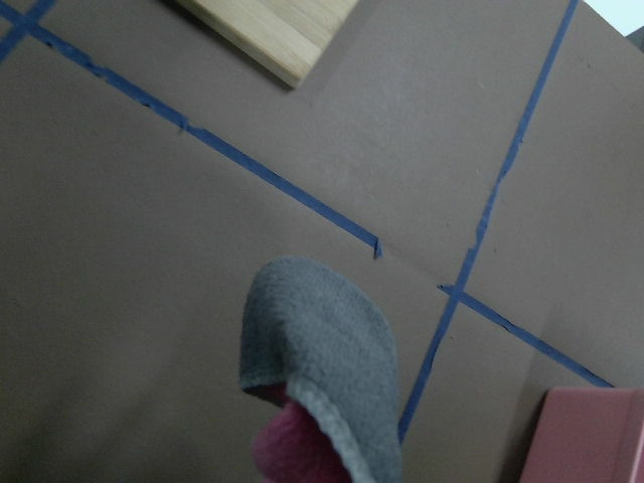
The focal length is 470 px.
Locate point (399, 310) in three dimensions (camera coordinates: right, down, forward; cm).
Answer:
(6.4, 5.9, 38.6)

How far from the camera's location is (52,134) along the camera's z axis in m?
0.314

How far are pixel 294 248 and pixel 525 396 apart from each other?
25.0 cm

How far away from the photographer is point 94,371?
0.988ft

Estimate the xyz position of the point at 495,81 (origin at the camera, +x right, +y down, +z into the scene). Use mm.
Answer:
(172, -159, 465)

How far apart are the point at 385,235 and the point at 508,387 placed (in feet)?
0.576

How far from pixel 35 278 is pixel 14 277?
0.039 feet

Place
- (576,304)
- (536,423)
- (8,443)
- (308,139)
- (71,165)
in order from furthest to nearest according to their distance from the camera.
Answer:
1. (576,304)
2. (536,423)
3. (308,139)
4. (71,165)
5. (8,443)

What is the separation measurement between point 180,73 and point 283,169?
10.5 centimetres

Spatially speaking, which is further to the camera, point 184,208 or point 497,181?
point 497,181

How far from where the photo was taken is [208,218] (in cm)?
34.3

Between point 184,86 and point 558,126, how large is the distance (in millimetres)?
376

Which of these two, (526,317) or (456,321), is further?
(526,317)

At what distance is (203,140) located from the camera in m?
0.350

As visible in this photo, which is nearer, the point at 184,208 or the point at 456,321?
the point at 184,208

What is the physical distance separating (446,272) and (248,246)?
176 mm

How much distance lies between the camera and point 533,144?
470 millimetres

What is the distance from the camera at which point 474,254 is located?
42.2 centimetres

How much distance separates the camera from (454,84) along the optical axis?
445mm

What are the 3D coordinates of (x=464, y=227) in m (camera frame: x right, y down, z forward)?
(0.128, -0.011, 0.422)

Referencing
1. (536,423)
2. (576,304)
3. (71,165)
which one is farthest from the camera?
(576,304)

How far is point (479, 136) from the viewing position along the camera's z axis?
44.6cm

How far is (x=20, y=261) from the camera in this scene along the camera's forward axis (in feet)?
0.972
